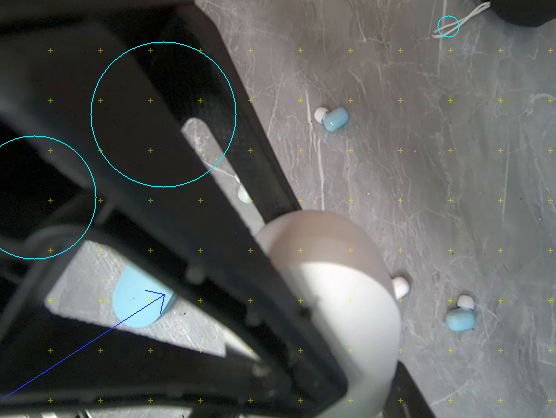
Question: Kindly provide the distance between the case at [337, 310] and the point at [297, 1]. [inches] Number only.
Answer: 11.4

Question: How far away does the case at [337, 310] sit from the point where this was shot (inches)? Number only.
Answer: 2.9

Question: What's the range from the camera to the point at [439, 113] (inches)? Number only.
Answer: 11.0

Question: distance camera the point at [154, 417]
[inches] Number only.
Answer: 11.5

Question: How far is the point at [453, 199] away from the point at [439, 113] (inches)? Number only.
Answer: 2.7

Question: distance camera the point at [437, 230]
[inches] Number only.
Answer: 10.9

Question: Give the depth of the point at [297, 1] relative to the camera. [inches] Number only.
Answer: 11.5

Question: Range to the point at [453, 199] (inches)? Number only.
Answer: 10.8

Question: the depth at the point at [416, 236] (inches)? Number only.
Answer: 10.9

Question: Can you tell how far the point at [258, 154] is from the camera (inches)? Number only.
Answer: 3.4

